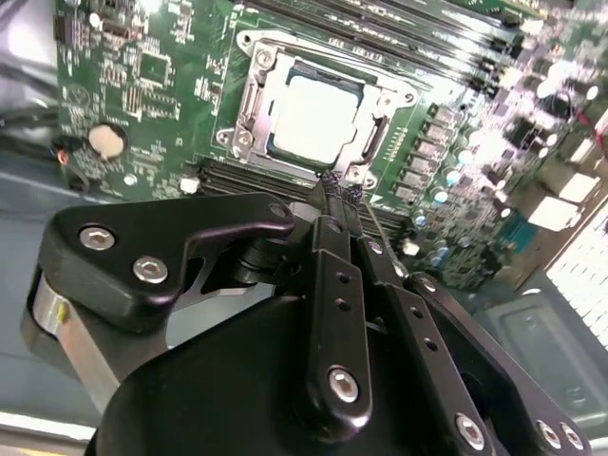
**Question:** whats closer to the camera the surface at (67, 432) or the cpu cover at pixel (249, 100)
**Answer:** surface at (67, 432)

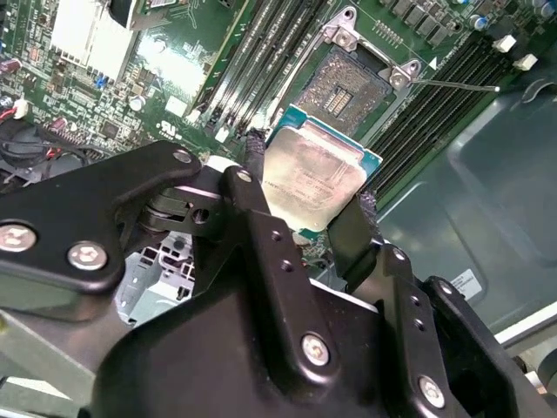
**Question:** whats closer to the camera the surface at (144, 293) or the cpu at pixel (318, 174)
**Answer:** cpu at pixel (318, 174)

